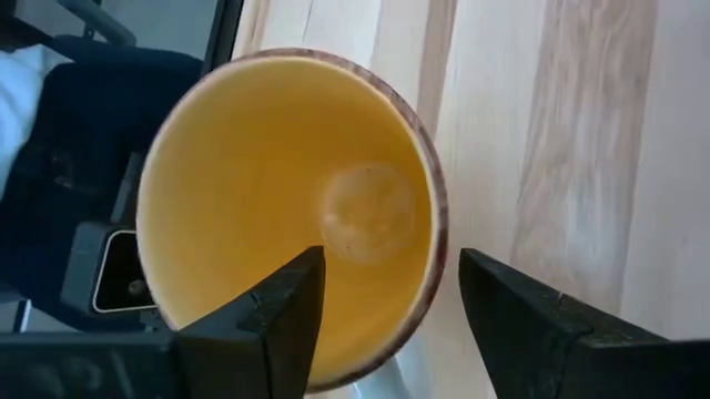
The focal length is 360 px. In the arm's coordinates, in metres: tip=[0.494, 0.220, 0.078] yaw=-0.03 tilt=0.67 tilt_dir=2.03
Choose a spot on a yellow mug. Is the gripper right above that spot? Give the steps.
Yellow mug: pixel (225, 214)
Spot straight below the gripper: (431, 269)
Offset right in the image ~ -0.056 m
Offset up in the image ~ 0.015 m
Image right, in the arm's axes = (cos(yaw), sin(yaw)) = (cos(-0.03), sin(-0.03)) = (1.000, -0.030)
Image up, in the arm's axes = (-sin(yaw), cos(yaw)) = (0.030, 1.000)
Move = offset right * image right + offset up * image up = -0.056 * (1.000, -0.030) + 0.015 * (0.030, 1.000) = (-0.056, 0.017) m
Goal = tip + move = (0.494, 0.220) + (-0.056, 0.017) = (0.438, 0.237) m
Distance to move = sqrt((-0.056)**2 + 0.017**2) = 0.059 m
Lined up (within 0.02 m)? 0.059 >= 0.02, so no
